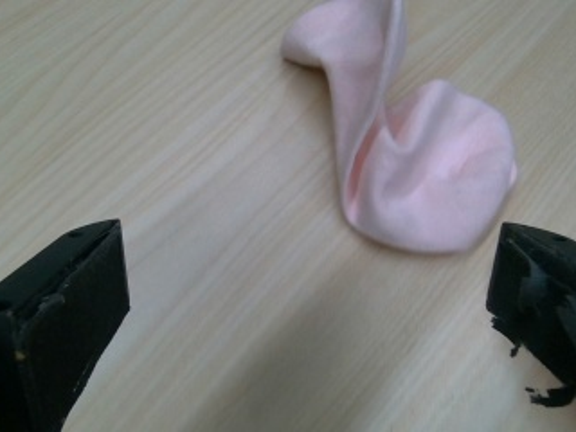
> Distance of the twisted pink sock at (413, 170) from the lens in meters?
about 0.167 m
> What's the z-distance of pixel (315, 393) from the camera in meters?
about 0.146 m
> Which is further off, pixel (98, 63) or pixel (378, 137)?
pixel (98, 63)
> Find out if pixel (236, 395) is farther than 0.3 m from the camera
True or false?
false
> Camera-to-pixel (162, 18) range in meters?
about 0.222 m
